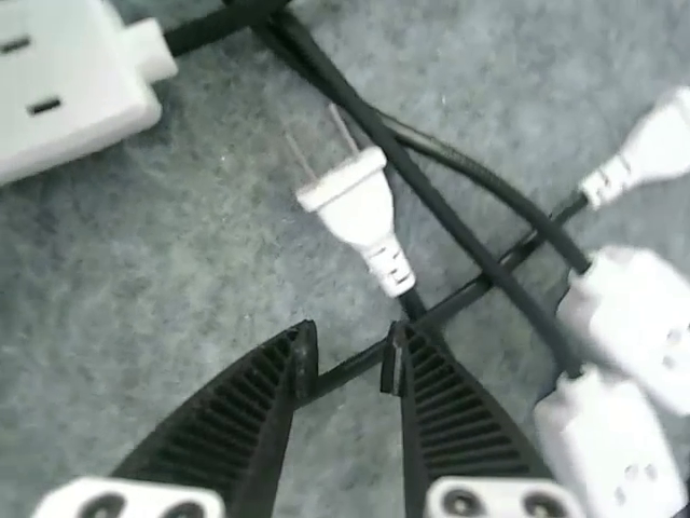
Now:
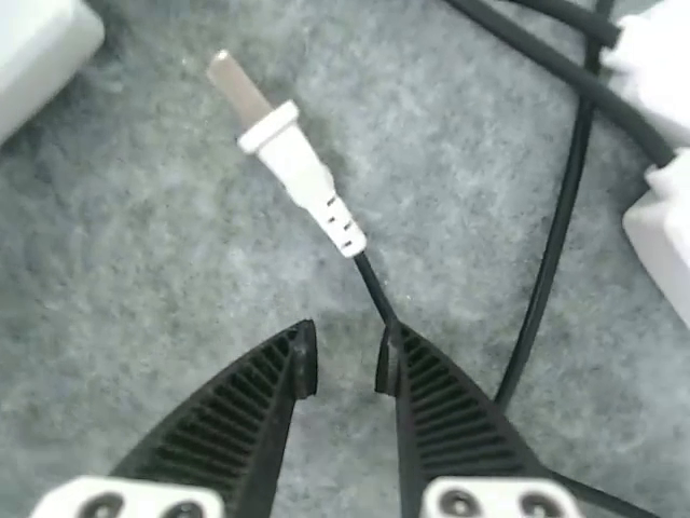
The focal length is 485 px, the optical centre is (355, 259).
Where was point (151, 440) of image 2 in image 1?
on the gripper
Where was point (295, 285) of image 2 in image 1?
hidden
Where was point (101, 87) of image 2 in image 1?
[136, 159]
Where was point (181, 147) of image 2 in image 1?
[195, 232]
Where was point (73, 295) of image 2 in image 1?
[42, 343]
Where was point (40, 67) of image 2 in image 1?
[91, 142]
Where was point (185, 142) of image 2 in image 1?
[201, 230]
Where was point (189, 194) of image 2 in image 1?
[188, 277]
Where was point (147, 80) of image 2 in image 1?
[182, 164]
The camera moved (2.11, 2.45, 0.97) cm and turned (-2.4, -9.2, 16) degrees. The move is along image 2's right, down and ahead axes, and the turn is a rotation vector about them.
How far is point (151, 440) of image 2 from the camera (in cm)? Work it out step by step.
Match in image 1: it moves with the camera, so can't triangulate
Depth ≈ 8.6 cm
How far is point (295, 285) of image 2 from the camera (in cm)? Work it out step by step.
Match in image 1: hidden, so can't triangulate
Depth ≈ 12.8 cm
